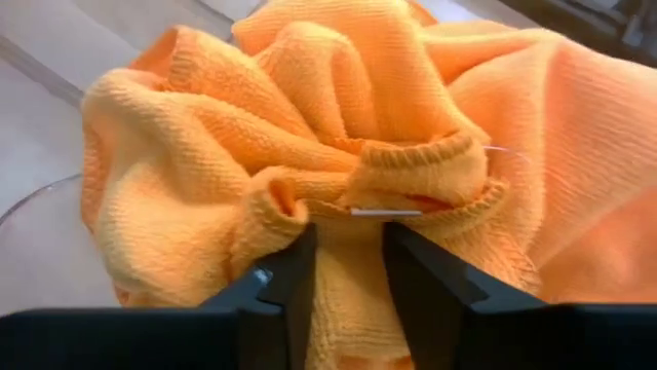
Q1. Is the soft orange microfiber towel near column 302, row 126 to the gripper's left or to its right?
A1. left

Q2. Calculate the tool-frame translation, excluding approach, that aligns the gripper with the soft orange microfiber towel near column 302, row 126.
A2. left 18 mm, then up 35 mm

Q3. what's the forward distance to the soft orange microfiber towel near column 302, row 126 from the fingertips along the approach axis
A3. 8 mm

